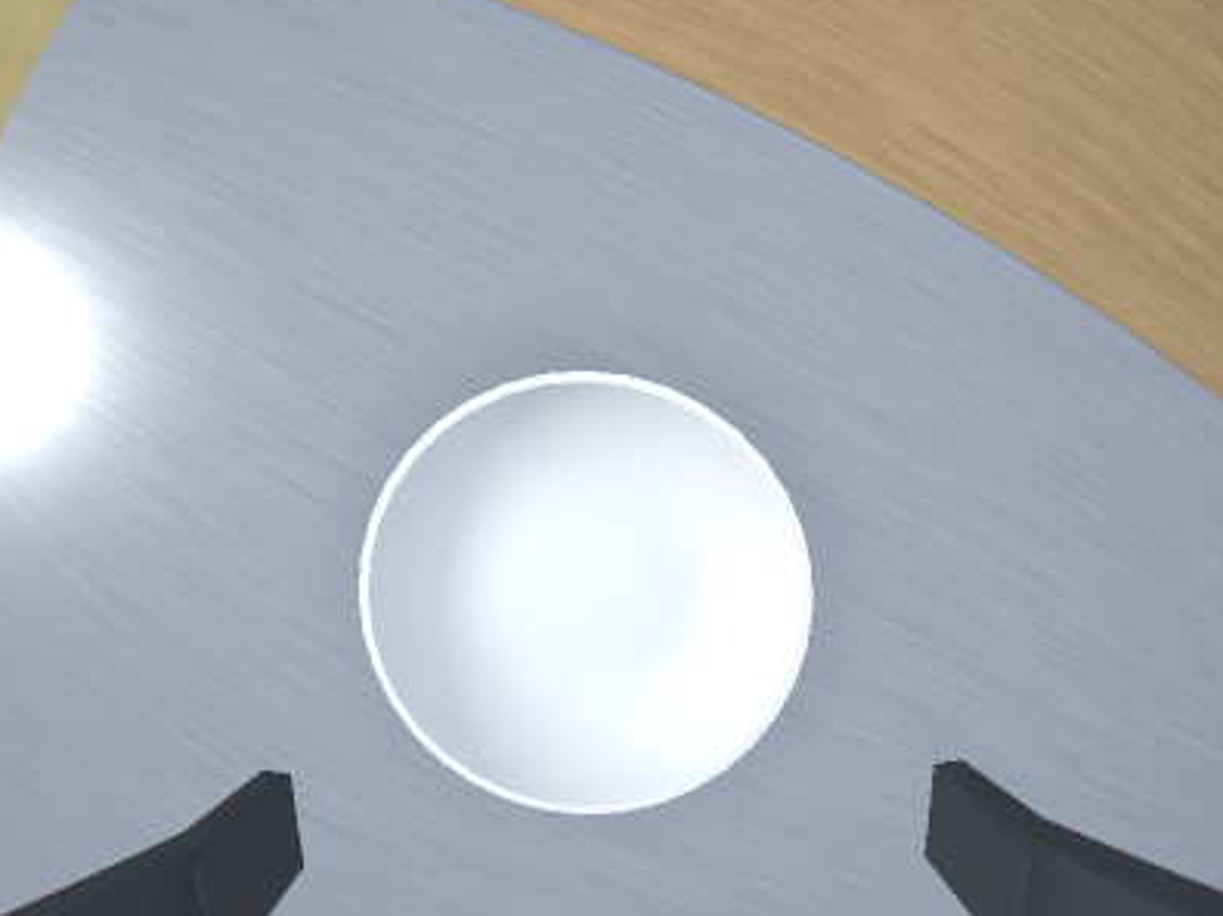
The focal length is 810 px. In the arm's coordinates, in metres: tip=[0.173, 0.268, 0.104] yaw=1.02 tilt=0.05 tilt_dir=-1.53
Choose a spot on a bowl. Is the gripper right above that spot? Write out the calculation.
Bowl: pixel (586, 592)
Going straight down, the gripper lands at: (628, 622)
Gap right in the picture ≈ -0.013 m
Gap up in the picture ≈ 0.010 m
Picture right, in the arm's axes = (cos(yaw), sin(yaw)) = (cos(1.02), sin(1.02)) = (0.523, 0.852)
Picture up, in the arm's axes = (-sin(yaw), cos(yaw)) = (-0.852, 0.523)
Move = gap right × picture right + gap up × picture up = -0.013 × (0.523, 0.852) + 0.010 × (-0.852, 0.523) = (-0.015, -0.006) m
Goal = tip + move = (0.173, 0.268) + (-0.015, -0.006) = (0.158, 0.262) m
Length of the move = √((-0.015)² + (-0.006)²) = 0.016 m
Lined up (within 0.02 m)? 0.016 < 0.02, so yes
